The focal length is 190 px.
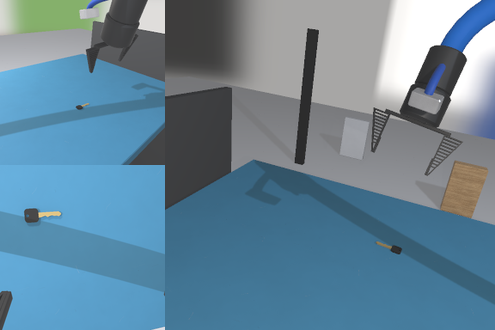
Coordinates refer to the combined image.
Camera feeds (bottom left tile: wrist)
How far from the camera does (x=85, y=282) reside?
0.289 metres

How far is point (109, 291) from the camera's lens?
29.9 cm

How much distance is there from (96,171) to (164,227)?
133 millimetres

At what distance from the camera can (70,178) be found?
0.846 feet

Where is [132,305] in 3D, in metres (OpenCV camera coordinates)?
(0.080, 0.093, 0.311)

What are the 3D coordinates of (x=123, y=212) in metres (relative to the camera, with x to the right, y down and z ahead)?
(0.059, -0.051, 0.282)

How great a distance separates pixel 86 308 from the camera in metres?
0.296

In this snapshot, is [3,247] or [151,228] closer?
[3,247]

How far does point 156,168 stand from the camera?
0.280 m

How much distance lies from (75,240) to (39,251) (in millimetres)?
53

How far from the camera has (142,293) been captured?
311 mm

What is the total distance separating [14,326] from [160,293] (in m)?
0.235

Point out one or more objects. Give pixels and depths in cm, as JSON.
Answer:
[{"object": "key", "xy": [36, 215], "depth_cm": 25.4}]

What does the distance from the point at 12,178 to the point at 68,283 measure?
0.166 meters

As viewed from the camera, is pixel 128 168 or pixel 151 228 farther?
pixel 151 228

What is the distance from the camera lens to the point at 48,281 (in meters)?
0.277

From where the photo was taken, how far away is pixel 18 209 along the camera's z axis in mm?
251
